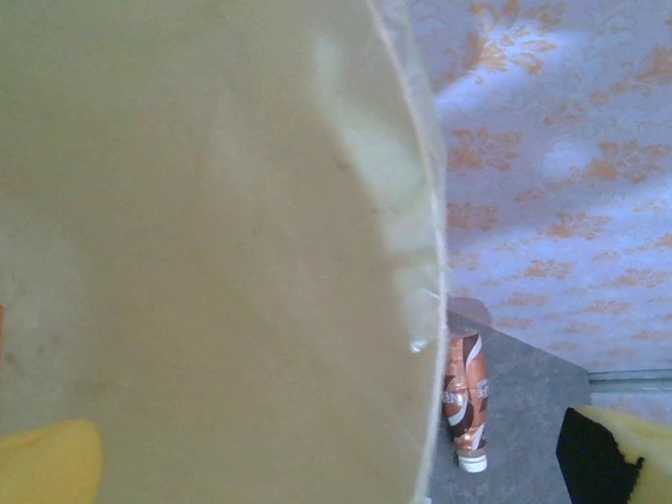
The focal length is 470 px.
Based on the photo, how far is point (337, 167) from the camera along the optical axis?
158 mm

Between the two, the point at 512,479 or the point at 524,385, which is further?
the point at 524,385

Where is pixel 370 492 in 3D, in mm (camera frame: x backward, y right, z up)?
(-120, 9, -63)

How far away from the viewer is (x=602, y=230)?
1.339 ft

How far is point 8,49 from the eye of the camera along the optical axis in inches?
7.53

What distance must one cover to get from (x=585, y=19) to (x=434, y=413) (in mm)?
215

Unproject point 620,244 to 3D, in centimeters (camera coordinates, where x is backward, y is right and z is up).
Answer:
(-42.9, 25.9, 0.7)

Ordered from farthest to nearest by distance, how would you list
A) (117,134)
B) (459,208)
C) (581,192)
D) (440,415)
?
1. (440,415)
2. (459,208)
3. (581,192)
4. (117,134)

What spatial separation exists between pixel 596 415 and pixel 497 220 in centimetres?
34.9

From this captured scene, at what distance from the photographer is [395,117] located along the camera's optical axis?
142 mm

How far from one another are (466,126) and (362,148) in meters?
0.182

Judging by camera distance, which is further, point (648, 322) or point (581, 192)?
point (648, 322)

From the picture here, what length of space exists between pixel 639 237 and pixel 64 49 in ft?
1.461

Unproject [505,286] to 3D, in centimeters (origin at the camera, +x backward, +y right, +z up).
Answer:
(-54.8, 19.8, -4.1)

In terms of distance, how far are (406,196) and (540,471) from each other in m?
0.693

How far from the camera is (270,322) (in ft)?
0.600

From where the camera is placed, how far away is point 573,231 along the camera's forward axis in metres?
0.416

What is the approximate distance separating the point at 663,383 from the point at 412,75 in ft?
2.629

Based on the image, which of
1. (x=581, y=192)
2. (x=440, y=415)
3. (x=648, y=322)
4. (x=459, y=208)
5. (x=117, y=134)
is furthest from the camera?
(x=648, y=322)

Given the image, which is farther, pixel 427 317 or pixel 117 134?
pixel 117 134

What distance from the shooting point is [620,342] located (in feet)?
2.273

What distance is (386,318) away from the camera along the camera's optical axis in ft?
0.457

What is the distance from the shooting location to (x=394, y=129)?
0.142 metres
